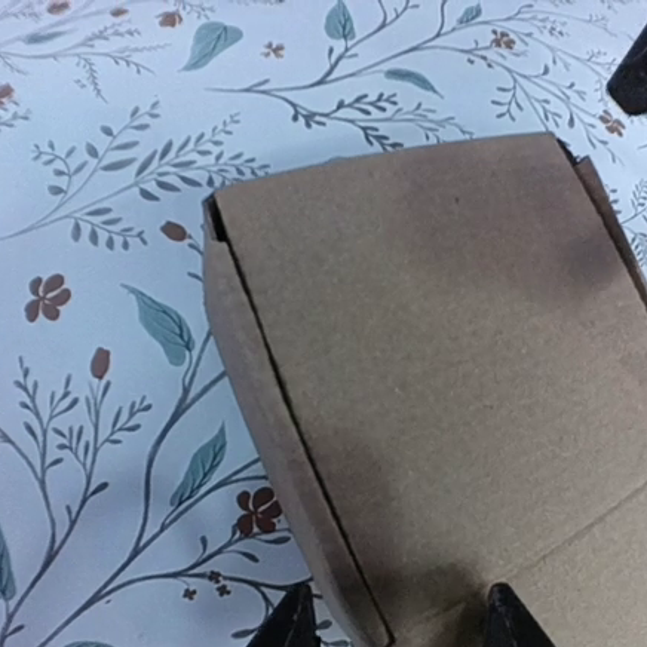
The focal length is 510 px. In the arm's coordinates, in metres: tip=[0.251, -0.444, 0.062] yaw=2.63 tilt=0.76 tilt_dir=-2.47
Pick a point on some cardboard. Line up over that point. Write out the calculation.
Cardboard: pixel (441, 337)
Where the gripper would land: (401, 611)
Gap right in the image ≈ 0.007 m
Gap up in the image ≈ 0.057 m
Image right, in the arm's axes = (cos(yaw), sin(yaw)) = (cos(2.63), sin(2.63)) = (-0.872, 0.490)
Image up, in the arm's axes = (-sin(yaw), cos(yaw)) = (-0.490, -0.872)
Move = gap right * image right + gap up * image up = 0.007 * (-0.872, 0.490) + 0.057 * (-0.490, -0.872) = (-0.034, -0.046) m
Target = tip + move = (0.251, -0.444) + (-0.034, -0.046) = (0.217, -0.490) m
Distance to move = sqrt((-0.034)^2 + (-0.046)^2) = 0.057 m
Already lined up (within 0.02 m)? 0.057 >= 0.02, so no
